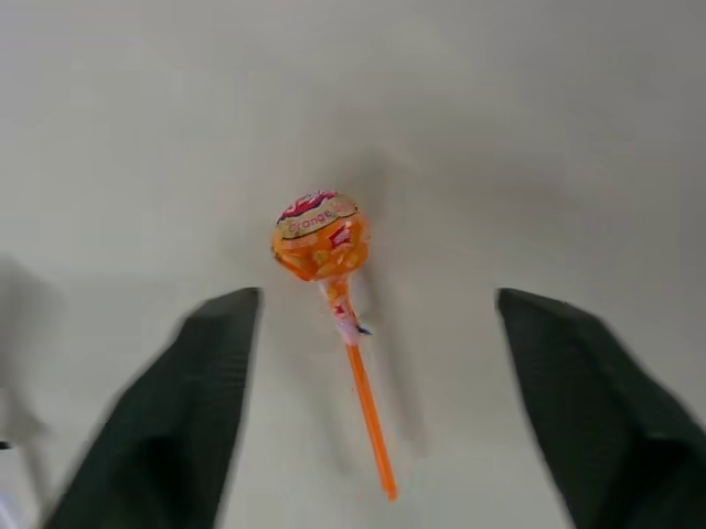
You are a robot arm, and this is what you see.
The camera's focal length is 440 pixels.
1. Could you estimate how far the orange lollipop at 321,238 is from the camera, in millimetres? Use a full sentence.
The estimated depth of the orange lollipop at 321,238 from the camera is 119 mm.
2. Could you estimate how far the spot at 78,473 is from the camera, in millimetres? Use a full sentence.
The estimated depth of the spot at 78,473 from the camera is 61 mm.
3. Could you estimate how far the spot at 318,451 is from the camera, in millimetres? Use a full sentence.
The estimated depth of the spot at 318,451 from the camera is 137 mm.
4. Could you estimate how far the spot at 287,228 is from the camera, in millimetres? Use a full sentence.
The estimated depth of the spot at 287,228 from the camera is 121 mm.
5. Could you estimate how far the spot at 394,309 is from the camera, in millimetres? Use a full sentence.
The estimated depth of the spot at 394,309 from the camera is 138 mm.
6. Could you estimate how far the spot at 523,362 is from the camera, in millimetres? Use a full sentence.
The estimated depth of the spot at 523,362 from the camera is 93 mm.
